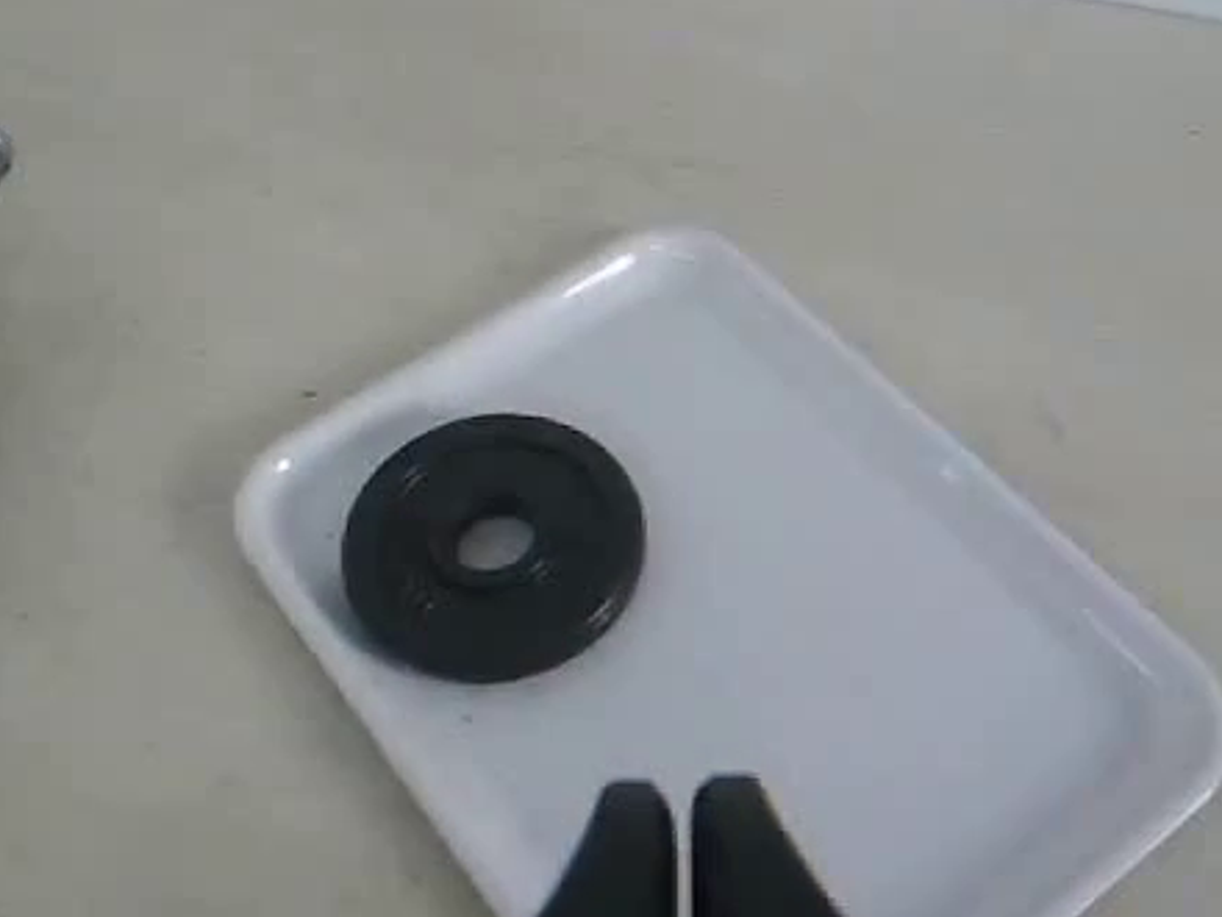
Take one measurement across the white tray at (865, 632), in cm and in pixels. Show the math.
Physical size ~ 19.7 cm
Edge pixels: (468, 867), (949, 434)
Apparent size = sqrt((949 - 468)**2 + (867 - 434)**2) = 647 px
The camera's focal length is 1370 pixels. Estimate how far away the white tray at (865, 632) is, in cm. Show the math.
Distance from the camera = focal length * physical size / apparent size = 1370 * 19.7 / 647 = 41.7 cm
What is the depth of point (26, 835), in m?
0.382
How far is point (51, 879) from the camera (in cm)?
37.5
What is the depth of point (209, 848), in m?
0.377
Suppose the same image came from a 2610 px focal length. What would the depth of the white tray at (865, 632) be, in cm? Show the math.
Distance from the camera = focal length * physical size / apparent size = 2610 * 19.7 / 647 = 79.5 cm
